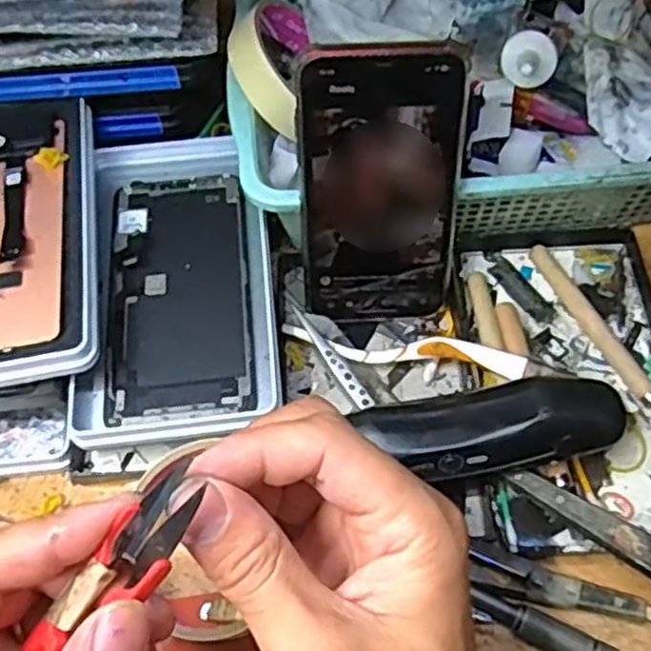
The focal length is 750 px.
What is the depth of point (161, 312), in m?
0.396
